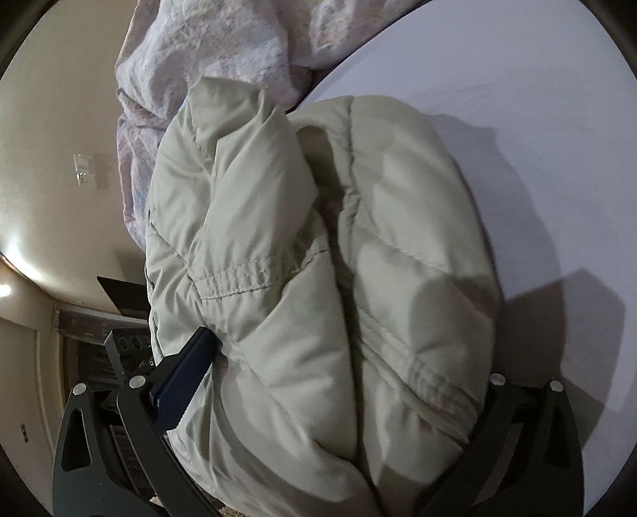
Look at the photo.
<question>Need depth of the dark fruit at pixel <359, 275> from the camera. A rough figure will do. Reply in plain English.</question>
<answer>This image doesn't seem to have a dark fruit in it.</answer>
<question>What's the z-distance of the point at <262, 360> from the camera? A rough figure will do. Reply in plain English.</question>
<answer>From where the picture was taken, the point at <262, 360> is about 8 centimeters away.</answer>
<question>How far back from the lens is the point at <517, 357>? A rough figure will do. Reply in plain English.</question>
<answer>The point at <517, 357> lies at roughly 7 centimeters from the camera.</answer>
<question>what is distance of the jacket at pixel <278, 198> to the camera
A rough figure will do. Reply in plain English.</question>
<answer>The depth of the jacket at pixel <278, 198> is 8 centimeters.</answer>
